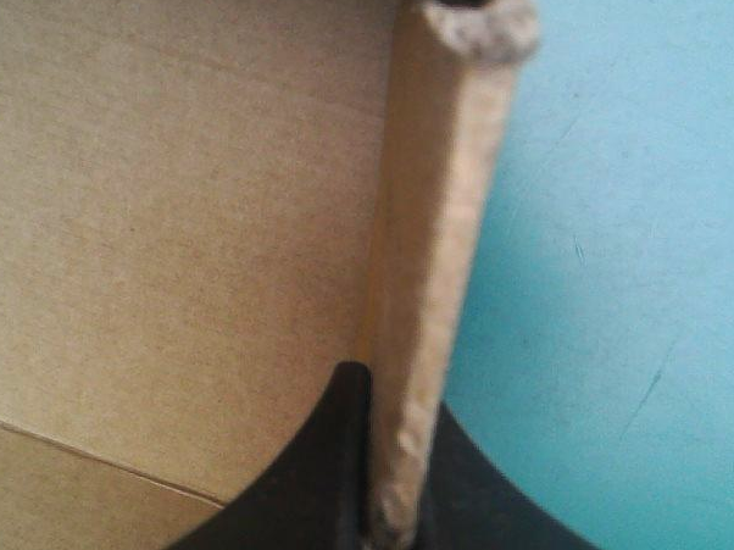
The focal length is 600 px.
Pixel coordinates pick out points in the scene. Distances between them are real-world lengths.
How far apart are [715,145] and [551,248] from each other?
2.62 inches

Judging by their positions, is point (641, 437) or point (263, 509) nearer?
point (263, 509)

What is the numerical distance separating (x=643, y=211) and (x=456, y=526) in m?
0.18

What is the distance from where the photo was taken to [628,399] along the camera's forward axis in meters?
0.23

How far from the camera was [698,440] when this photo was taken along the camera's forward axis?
223 mm

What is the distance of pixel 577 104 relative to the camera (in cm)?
22.1

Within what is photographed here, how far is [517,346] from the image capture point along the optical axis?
232 mm

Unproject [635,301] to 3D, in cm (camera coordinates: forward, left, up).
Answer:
(22.3, -9.9, -1.0)

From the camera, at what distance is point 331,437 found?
0.294 feet

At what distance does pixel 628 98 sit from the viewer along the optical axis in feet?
0.71

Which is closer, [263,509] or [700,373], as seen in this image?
[263,509]

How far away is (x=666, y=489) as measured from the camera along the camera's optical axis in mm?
227

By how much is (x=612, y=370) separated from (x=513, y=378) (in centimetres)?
3.6

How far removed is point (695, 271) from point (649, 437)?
0.06 meters

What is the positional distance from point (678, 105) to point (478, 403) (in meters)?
0.13

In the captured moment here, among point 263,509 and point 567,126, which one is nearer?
point 263,509

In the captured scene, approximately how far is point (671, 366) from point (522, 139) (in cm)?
10.0

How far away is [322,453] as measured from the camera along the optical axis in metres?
0.09

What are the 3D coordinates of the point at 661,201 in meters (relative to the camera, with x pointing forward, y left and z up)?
(0.219, -0.107, 0.027)

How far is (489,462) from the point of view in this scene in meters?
0.09

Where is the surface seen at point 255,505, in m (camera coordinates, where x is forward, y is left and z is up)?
(0.073, 0.013, -0.027)
